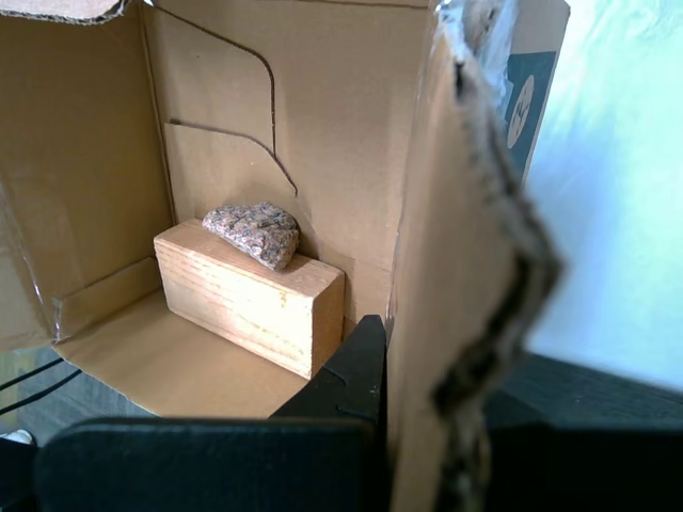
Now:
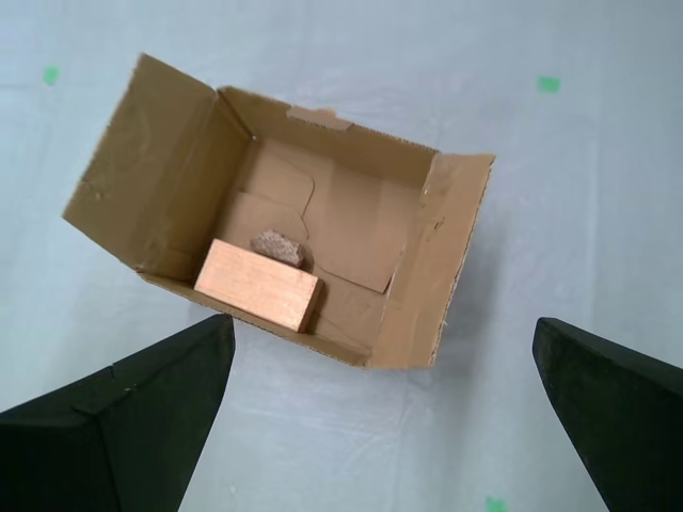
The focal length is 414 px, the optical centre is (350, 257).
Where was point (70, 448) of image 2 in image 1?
on the gripper
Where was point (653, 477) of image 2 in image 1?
on the gripper
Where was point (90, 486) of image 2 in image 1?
on the gripper
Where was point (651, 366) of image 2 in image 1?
on the gripper
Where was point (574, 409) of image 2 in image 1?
on the gripper
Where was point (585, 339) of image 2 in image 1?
on the gripper
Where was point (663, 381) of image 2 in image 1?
on the gripper
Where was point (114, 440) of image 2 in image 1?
on the gripper
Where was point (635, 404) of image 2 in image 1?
on the gripper
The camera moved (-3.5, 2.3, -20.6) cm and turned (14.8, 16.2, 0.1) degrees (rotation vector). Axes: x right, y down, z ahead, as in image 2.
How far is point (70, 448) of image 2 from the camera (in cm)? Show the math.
Same point in image 1: it moves with the camera, so can't triangulate
Depth by eye: about 5.2 cm
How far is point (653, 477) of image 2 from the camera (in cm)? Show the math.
Same point in image 1: it moves with the camera, so can't triangulate
Depth by eye: about 6.9 cm
